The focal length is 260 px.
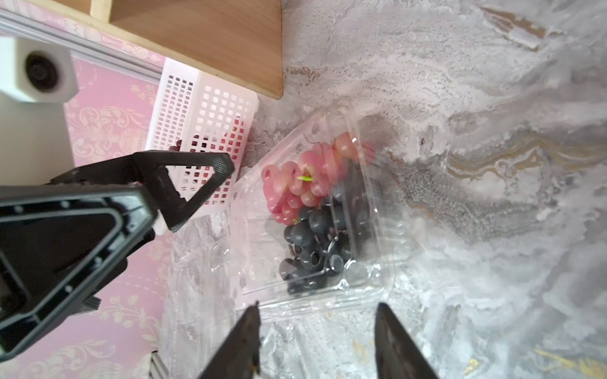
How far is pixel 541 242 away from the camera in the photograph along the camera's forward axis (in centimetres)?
13.9

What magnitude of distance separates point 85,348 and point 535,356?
869 mm

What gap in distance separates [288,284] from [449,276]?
0.474ft

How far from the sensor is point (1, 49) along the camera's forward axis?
0.448ft

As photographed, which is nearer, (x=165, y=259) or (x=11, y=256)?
(x=11, y=256)

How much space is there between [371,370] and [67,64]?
0.960ft

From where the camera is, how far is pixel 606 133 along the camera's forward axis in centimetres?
12.2

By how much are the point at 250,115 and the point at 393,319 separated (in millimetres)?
382

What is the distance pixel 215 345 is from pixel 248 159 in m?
0.28

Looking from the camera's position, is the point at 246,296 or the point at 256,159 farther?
the point at 256,159

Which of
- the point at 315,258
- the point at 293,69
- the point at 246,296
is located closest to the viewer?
the point at 315,258

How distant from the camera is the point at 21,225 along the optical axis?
0.397 feet

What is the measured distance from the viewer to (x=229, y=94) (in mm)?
375

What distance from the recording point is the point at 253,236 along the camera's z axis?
1.279ft

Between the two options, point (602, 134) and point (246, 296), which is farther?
point (246, 296)

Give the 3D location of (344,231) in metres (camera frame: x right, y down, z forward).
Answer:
(0.032, 0.029, 0.204)

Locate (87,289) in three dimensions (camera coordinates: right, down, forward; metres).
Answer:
(-0.094, 0.040, 0.121)

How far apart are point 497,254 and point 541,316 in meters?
0.03

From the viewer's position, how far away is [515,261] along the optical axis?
0.15 metres

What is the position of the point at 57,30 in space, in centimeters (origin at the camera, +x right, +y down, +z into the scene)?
(-59.4, -36.1, 63.4)

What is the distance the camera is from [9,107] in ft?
0.47

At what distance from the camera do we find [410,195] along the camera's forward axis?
0.20 meters

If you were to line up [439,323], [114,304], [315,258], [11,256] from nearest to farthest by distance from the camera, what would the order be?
[11,256] → [439,323] → [315,258] → [114,304]
